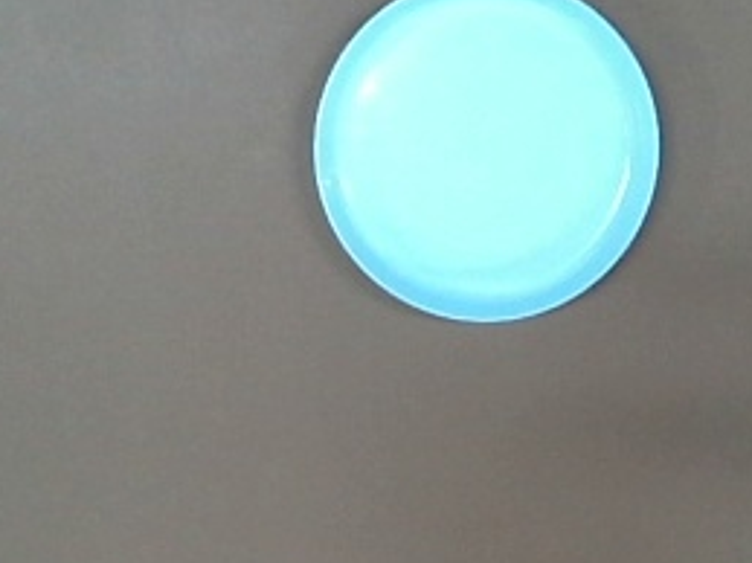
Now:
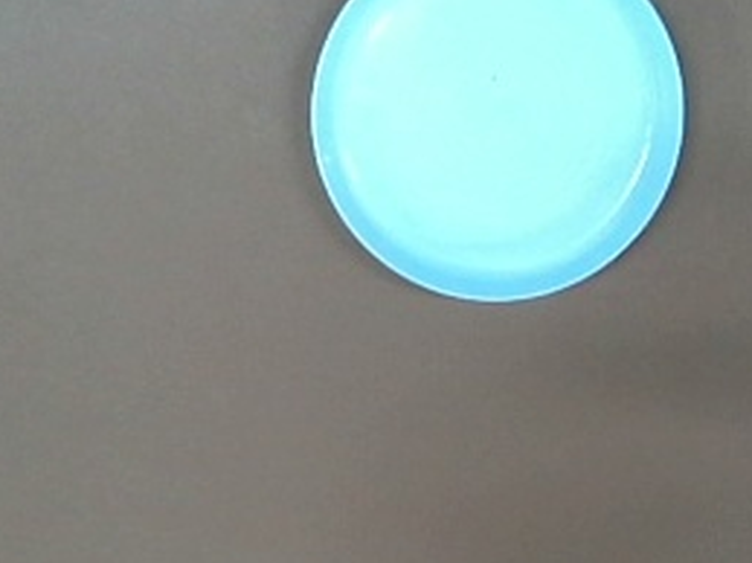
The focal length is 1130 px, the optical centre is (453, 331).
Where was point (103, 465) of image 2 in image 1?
[116, 484]
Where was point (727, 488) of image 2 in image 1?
[710, 502]
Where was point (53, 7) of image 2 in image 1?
[76, 53]
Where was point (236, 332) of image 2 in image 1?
[243, 355]
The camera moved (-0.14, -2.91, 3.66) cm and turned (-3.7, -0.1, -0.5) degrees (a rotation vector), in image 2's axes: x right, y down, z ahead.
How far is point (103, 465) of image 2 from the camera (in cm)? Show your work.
Same point in image 1: (116, 484)
Lens distortion: small
Corrected for the turn = (116, 484) rotated by (3.7, 0.1, 0.5) degrees = (119, 407)
Shift in y = 407 − 465 = -58 px
Pixels from centre = 407 − 331 = 76 px
Depth = (focal length × move down − pixels from centre × move ahead) ÷ shift = (1130 × (-2.91) − 76 × 3.66) ÷ (-58) = (-3288.3 − 278.16) ÷ (-58) = -3566.46 ÷ (-58) = 61.5 cm
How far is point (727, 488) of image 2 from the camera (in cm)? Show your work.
Same point in image 1: (710, 502)
Lens distortion: small
Corrected for the turn = (710, 502) rotated by (3.7, 0.1, 0.5) degrees = (709, 430)
Shift in y = 430 − 488 = -58 px
Pixels from centre = 430 − 331 = 99 px
Depth = (focal length × move down − pixels from centre × move ahead) ÷ shift = (1130 × (-2.91) − 99 × 3.66) ÷ (-58) = (-3288.3 − 362.34) ÷ (-58) = -3650.64 ÷ (-58) = 62.9 cm
